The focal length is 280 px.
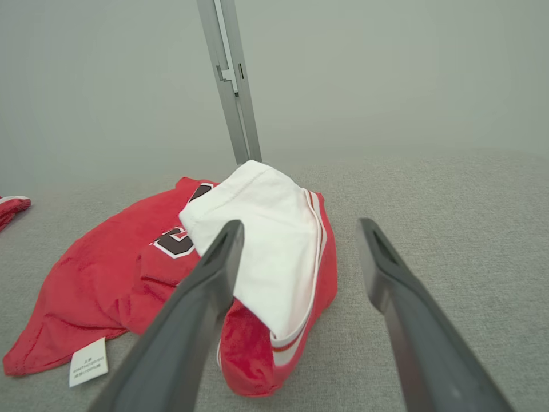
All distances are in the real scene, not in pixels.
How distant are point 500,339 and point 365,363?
0.100 meters

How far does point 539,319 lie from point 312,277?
180 mm

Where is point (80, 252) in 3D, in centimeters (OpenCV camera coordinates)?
(-20.0, 4.8, 29.9)

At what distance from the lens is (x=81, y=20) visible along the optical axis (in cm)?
66.8

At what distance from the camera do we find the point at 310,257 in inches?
7.51

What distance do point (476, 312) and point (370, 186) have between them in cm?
20.0

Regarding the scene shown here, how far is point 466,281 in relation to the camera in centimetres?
23.1

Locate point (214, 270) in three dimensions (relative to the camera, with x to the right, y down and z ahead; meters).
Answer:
(-0.017, 0.019, 0.084)

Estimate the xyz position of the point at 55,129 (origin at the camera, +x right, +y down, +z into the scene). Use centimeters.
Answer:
(-63.2, -22.1, 83.2)

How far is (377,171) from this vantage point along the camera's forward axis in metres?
0.411

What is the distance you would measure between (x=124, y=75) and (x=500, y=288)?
858 mm

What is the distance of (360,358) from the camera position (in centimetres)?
19.6

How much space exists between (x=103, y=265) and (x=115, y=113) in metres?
0.639

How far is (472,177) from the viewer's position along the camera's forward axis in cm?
36.7

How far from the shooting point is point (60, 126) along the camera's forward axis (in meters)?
0.824

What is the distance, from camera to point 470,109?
67.5 cm

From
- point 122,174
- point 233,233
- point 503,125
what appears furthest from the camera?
point 122,174

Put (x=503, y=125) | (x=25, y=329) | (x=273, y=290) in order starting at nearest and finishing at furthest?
(x=273, y=290)
(x=25, y=329)
(x=503, y=125)

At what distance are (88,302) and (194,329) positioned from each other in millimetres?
244

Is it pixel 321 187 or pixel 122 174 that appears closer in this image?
pixel 321 187

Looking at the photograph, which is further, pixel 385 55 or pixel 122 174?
pixel 122 174

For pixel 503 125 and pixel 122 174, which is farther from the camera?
pixel 122 174

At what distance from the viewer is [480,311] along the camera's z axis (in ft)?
0.684
